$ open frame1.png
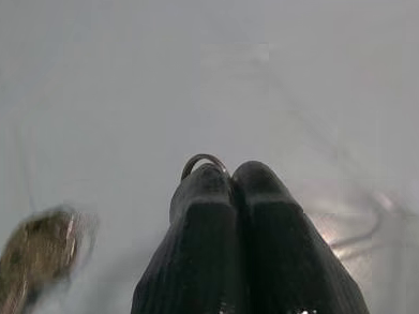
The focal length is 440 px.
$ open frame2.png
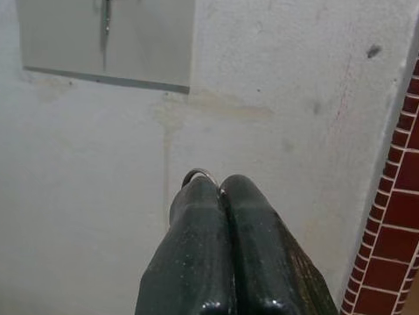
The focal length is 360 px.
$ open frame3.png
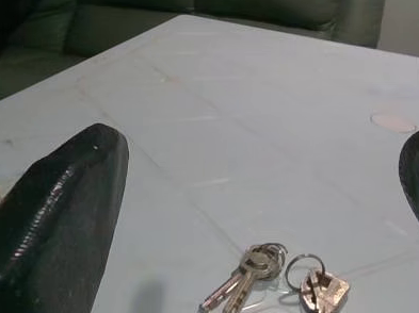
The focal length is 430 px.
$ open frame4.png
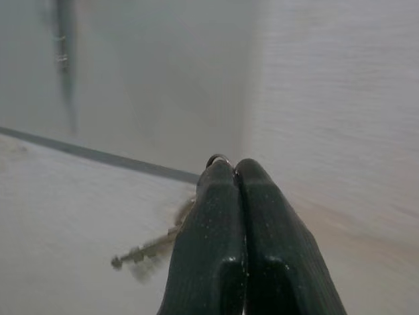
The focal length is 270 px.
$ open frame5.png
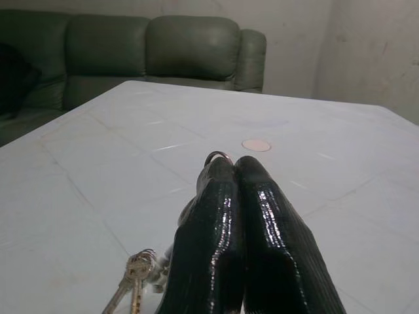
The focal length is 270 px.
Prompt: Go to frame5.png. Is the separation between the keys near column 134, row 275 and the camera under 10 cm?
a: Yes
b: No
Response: b

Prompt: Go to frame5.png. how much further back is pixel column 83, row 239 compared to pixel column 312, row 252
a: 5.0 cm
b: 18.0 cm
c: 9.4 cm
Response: b

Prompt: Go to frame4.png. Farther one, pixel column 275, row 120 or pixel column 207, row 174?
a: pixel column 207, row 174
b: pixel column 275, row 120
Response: b

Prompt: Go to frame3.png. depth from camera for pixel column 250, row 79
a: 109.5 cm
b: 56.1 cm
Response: b

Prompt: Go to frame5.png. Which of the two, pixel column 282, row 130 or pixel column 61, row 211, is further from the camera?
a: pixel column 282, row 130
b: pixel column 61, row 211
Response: a

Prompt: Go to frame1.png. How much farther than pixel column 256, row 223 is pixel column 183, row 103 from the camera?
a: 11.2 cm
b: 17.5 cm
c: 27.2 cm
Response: a

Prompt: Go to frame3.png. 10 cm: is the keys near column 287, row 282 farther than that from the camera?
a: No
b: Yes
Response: b

